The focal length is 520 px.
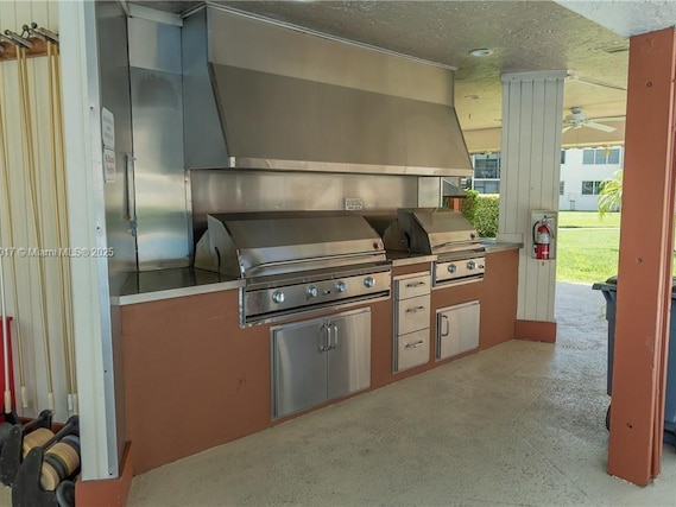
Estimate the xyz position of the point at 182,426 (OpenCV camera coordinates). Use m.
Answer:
(-0.82, 0.91, 2.76)

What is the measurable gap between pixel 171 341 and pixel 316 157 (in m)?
1.59

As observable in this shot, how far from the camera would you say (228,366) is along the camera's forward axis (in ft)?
9.56

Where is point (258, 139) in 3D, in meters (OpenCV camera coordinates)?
(-0.49, -0.71, 3.25)

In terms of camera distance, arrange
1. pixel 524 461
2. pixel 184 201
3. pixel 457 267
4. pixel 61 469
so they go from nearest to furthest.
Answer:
pixel 61 469 → pixel 524 461 → pixel 184 201 → pixel 457 267

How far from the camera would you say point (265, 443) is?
2965mm

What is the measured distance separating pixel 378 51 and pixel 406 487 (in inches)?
124

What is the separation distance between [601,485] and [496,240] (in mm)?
2870

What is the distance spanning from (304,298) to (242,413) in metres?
0.76

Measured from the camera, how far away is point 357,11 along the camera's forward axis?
10.5ft

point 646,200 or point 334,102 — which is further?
point 334,102

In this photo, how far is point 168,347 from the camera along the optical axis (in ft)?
8.76

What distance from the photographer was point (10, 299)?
2860 mm

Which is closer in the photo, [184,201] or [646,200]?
[646,200]

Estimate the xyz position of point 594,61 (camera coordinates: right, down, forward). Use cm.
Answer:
(214, -161, 436)

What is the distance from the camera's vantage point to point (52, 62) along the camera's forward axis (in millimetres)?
2637

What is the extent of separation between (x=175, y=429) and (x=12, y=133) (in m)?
1.77

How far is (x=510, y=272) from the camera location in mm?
4917

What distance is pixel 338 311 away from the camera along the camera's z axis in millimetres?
3424

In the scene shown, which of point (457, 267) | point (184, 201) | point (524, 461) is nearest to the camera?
point (524, 461)

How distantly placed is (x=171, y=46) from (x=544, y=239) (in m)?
3.45

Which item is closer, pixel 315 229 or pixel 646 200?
pixel 646 200

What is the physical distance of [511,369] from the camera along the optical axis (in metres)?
4.21
